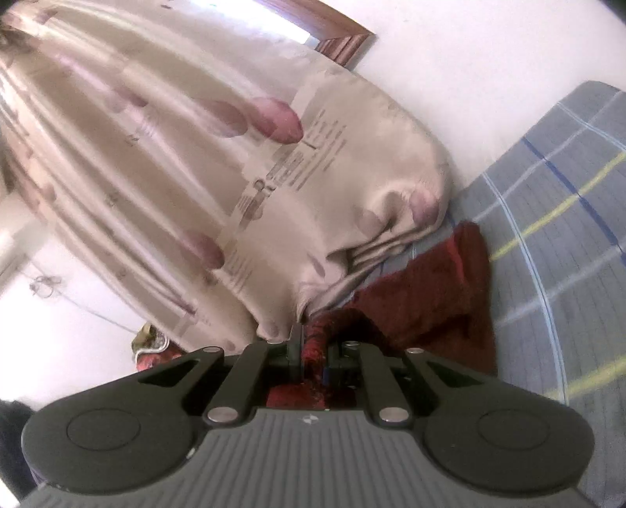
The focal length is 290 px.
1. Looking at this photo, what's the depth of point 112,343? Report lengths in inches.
I'd estimate 59.7in.
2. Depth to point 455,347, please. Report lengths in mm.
Estimated at 280mm.
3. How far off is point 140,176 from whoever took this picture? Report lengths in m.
That's 0.673m.
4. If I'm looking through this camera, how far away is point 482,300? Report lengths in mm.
284mm from the camera.
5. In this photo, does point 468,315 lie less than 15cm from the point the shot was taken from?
No
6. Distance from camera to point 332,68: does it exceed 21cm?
Yes
